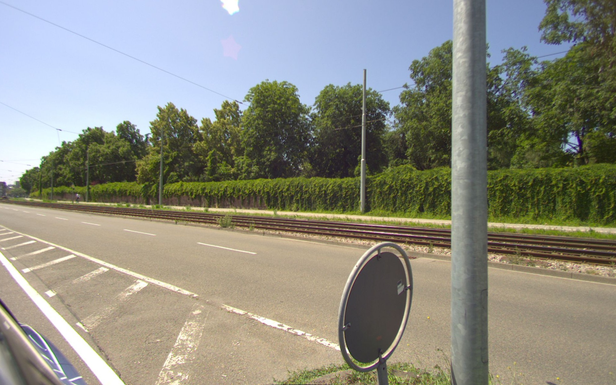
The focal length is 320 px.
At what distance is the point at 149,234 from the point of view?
508 inches

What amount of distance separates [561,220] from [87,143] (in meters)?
85.5

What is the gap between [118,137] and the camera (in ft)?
246

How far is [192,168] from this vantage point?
46940 millimetres

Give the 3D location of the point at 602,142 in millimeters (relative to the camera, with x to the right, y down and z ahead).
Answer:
(30126, -4778, 32193)

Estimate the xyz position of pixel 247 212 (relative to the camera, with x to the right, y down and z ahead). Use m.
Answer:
(-5.26, 1.90, 30.24)

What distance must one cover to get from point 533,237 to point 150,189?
4616 centimetres

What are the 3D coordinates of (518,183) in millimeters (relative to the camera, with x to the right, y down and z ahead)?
(11678, -412, 17376)

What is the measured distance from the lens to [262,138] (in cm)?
3629

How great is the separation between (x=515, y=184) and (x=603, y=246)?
8338mm

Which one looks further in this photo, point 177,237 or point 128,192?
point 128,192

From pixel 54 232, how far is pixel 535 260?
667 inches

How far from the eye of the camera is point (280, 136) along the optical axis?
1505 inches

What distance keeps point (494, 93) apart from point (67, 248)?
35.4 feet

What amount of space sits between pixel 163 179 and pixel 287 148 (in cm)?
2134

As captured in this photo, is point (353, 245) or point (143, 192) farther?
point (143, 192)

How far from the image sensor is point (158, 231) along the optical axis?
13880mm

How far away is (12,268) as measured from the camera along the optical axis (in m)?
6.57

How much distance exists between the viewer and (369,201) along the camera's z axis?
76.2 ft

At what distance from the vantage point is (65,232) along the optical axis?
531 inches

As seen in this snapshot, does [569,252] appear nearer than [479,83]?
No

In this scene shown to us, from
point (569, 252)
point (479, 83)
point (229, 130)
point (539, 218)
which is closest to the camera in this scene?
point (479, 83)

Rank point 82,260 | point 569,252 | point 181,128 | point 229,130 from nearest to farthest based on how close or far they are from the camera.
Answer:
point 82,260, point 569,252, point 229,130, point 181,128
